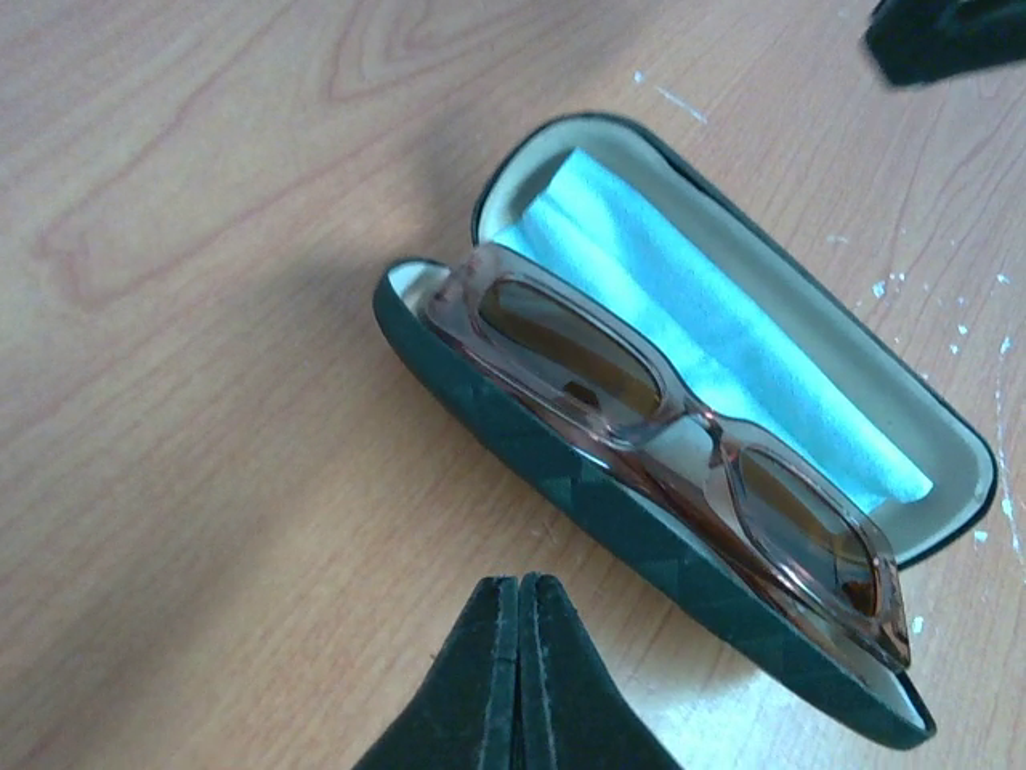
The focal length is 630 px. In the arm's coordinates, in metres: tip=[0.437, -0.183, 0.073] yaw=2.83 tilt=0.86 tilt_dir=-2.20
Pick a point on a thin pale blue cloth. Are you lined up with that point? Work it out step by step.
Thin pale blue cloth: pixel (589, 228)
Where the gripper would land if lowered vertically: (428, 620)
Gap right in the image ≈ 0.030 m
Gap up in the image ≈ 0.096 m
Image right, in the arm's axes = (cos(yaw), sin(yaw)) = (cos(2.83), sin(2.83)) = (-0.952, 0.307)
Image up, in the arm's axes = (-sin(yaw), cos(yaw)) = (-0.307, -0.952)
Move = gap right × image right + gap up × image up = 0.030 × (-0.952, 0.307) + 0.096 × (-0.307, -0.952) = (-0.058, -0.082) m
New position = tip + move = (0.437, -0.183) + (-0.058, -0.082) = (0.379, -0.265) m
Distance to move = √((-0.058)² + (-0.082)²) = 0.100 m
Lined up (within 0.02 m)? 0.100 ≥ 0.02, so no
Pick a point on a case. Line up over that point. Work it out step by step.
Case: pixel (871, 698)
Where the gripper would land if lowered vertically: (428, 620)
Gap right in the image ≈ 0.084 m
Gap up in the image ≈ -0.016 m
Image right, in the arm's axes = (cos(yaw), sin(yaw)) = (cos(2.83), sin(2.83)) = (-0.952, 0.307)
Image up, in the arm's axes = (-sin(yaw), cos(yaw)) = (-0.307, -0.952)
Move = gap right × image right + gap up × image up = 0.084 × (-0.952, 0.307) + (-0.016) × (-0.307, -0.952) = (-0.075, 0.041) m
New position = tip + move = (0.437, -0.183) + (-0.075, 0.041) = (0.362, -0.142) m
Distance to move = √((-0.075)² + 0.041²) = 0.085 m
Already lined up (within 0.02 m)? 0.085 ≥ 0.02, so no
